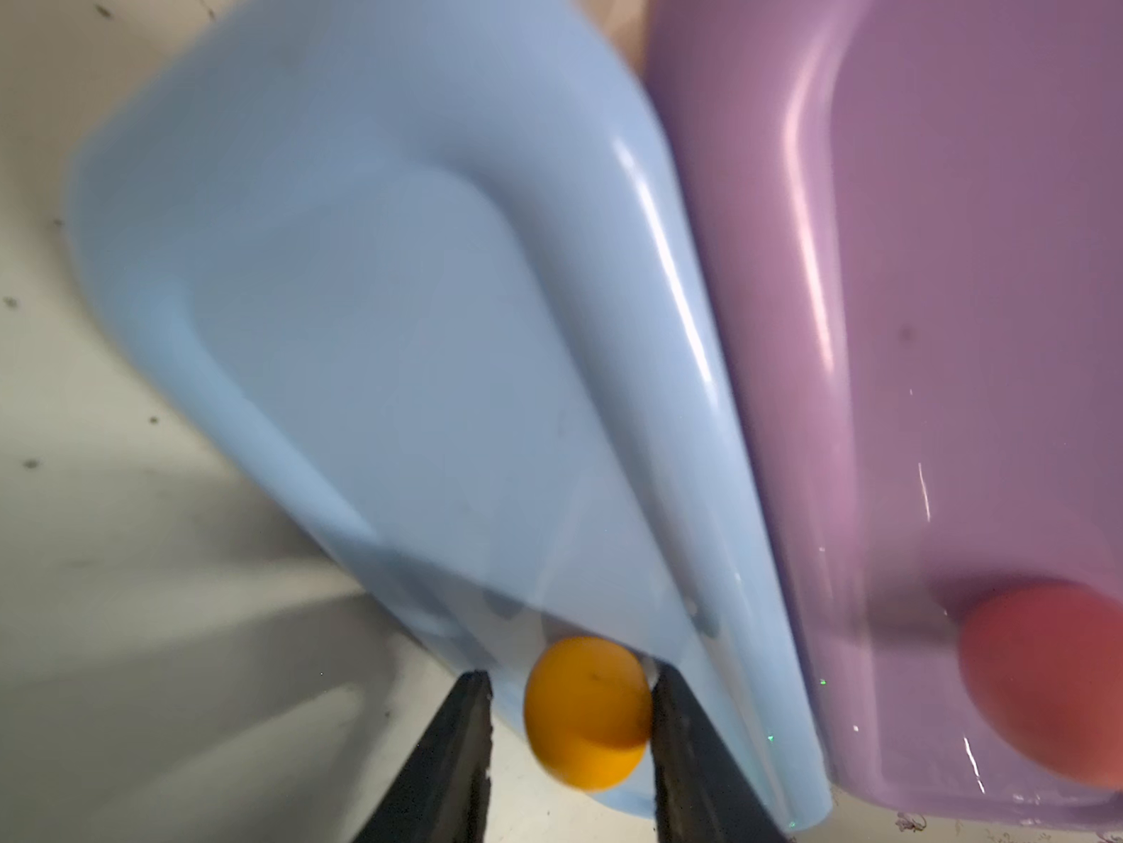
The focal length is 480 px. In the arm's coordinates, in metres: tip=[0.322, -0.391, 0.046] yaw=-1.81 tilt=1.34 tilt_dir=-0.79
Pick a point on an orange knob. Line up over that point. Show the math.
Orange knob: at (588, 711)
Spot straight below the gripper: (572, 690)
Offset right in the picture ≈ -0.009 m (measured in the arm's xy plane; from this camera angle, the point appears right of the landing spot)
Offset up in the picture ≈ -0.004 m
Picture right, in the arm's axes = (cos(yaw), sin(yaw)) = (cos(-1.81), sin(-1.81)) = (-0.237, -0.972)
Picture up, in the arm's axes = (-sin(yaw), cos(yaw)) = (0.972, -0.237)
Move = offset right × picture right + offset up × picture up = -0.009 × (-0.237, -0.972) + (-0.004) × (0.972, -0.237) = (-0.002, 0.010) m
Target = tip + move = (0.322, -0.391) + (-0.002, 0.010) = (0.320, -0.381) m
Length of the move = √((-0.002)² + 0.010²) = 0.010 m
Lined up before the move (within 0.02 m)? 0.010 < 0.02, so yes
